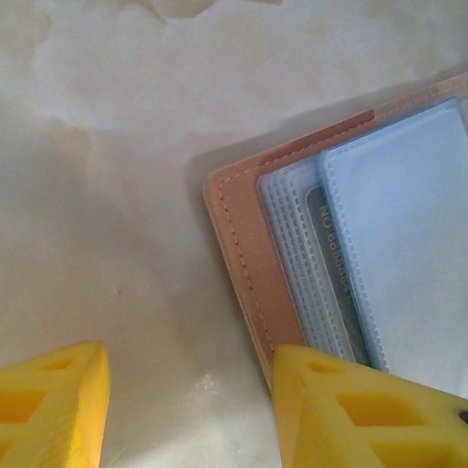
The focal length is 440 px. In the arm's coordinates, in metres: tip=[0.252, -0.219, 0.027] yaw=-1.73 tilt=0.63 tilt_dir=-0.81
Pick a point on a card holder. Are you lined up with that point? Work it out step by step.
Card holder: pixel (403, 188)
Going straight down, the gripper lands at: (165, 346)
Error right in the picture ~ 0.059 m
Error up in the picture ~ 0.040 m
Picture right, in the arm's axes = (cos(yaw), sin(yaw)) = (cos(-1.73), sin(-1.73)) = (-0.159, -0.987)
Picture up, in the arm's axes = (-sin(yaw), cos(yaw)) = (0.987, -0.159)
Move = error right * picture right + error up * picture up = 0.059 * (-0.159, -0.987) + 0.040 * (0.987, -0.159) = (0.030, -0.065) m
Goal = tip + move = (0.252, -0.219) + (0.030, -0.065) = (0.282, -0.284) m
Distance to move = sqrt(0.030**2 + (-0.065)**2) = 0.072 m
Lined up (within 0.02 m)? 0.072 >= 0.02, so no
